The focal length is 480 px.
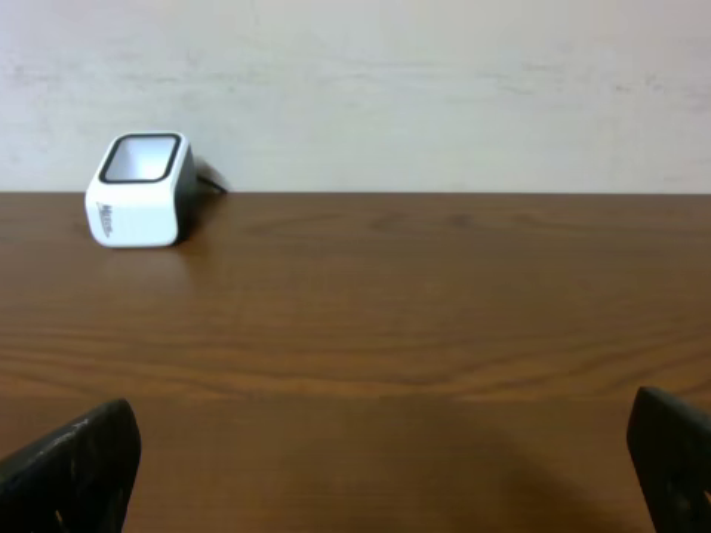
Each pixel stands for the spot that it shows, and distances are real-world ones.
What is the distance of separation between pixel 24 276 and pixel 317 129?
337mm

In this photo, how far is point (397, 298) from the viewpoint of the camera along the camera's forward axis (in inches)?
16.21

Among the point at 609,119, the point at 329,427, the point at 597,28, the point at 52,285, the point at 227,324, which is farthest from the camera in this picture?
the point at 609,119

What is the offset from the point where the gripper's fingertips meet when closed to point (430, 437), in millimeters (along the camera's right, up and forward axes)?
(42, -68, 192)

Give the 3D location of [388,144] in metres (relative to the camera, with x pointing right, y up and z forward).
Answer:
(0.041, 0.147, 0.578)

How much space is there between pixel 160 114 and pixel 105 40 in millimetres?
91

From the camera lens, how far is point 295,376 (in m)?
0.336

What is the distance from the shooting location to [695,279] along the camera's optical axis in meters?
0.422

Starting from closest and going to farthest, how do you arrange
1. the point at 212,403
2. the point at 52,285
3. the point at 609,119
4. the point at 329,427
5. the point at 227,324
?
the point at 329,427 < the point at 212,403 < the point at 227,324 < the point at 52,285 < the point at 609,119

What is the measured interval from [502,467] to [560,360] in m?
0.106

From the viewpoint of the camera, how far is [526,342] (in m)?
0.356

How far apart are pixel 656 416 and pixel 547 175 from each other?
1.816ft

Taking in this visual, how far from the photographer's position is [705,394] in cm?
30.5

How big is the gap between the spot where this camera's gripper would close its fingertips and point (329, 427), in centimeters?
21.4

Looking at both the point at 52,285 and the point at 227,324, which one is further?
the point at 52,285

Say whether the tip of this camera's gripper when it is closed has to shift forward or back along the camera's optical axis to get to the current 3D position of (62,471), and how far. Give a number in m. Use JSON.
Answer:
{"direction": "back", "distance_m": 0.021}

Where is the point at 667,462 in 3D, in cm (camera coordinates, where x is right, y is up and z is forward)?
(5.5, -3.4, 8.1)

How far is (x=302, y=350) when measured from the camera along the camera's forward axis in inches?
14.18

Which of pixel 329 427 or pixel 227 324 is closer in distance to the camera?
pixel 329 427

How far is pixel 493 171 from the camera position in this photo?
0.587m

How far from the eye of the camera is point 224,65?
1.775 feet

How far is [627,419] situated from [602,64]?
405 mm

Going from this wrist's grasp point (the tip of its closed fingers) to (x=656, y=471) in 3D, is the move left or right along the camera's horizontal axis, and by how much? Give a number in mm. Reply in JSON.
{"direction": "right", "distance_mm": 51}

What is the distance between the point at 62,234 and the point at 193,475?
0.380 meters

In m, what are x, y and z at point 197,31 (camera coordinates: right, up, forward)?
(-0.170, 0.255, 0.525)

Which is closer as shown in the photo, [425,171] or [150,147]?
[150,147]

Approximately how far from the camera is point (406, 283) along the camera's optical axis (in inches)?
16.91
